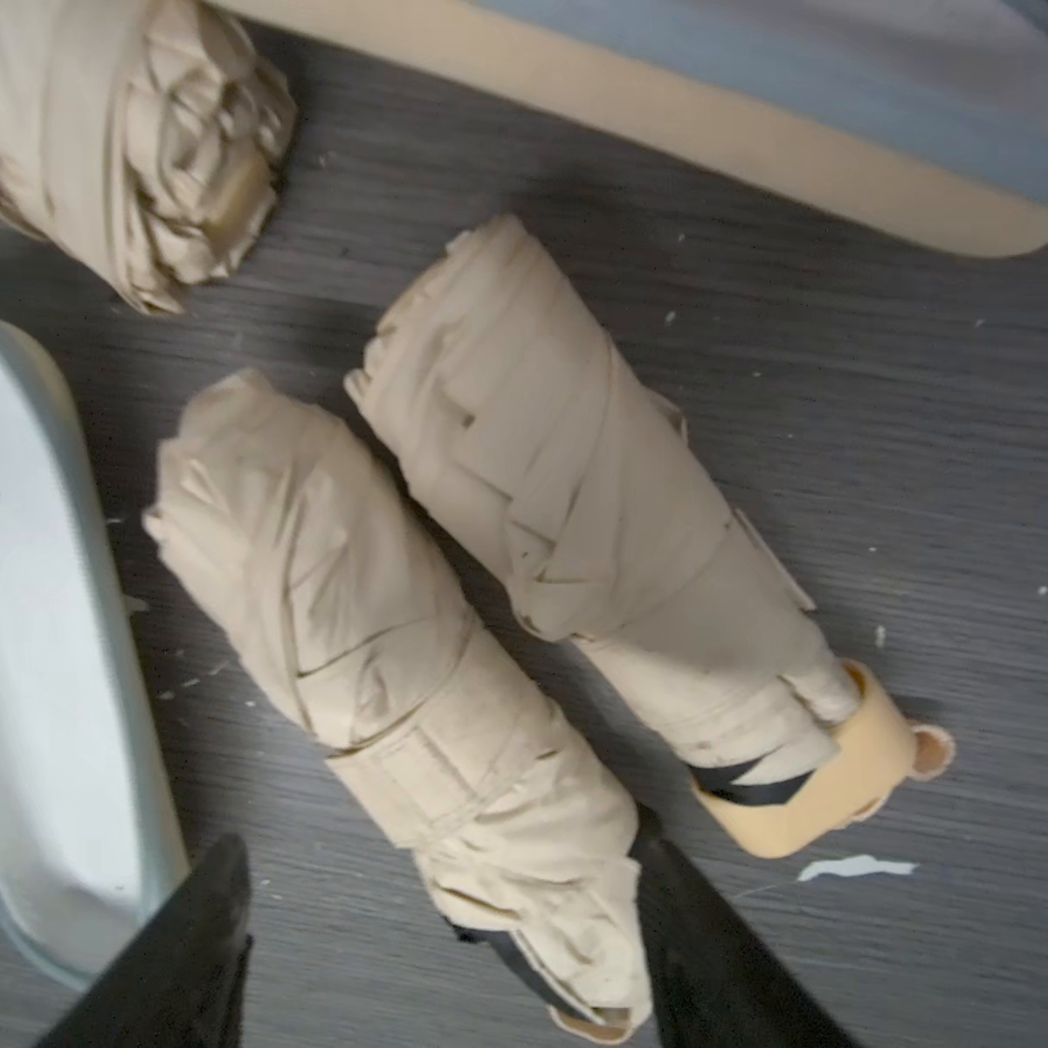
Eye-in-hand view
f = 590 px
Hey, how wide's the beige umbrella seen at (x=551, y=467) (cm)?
4.6
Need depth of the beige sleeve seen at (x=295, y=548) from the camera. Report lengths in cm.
12.3
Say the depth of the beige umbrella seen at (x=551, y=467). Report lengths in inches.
4.7
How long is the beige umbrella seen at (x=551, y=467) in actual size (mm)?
153
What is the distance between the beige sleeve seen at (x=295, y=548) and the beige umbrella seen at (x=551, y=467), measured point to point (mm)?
55
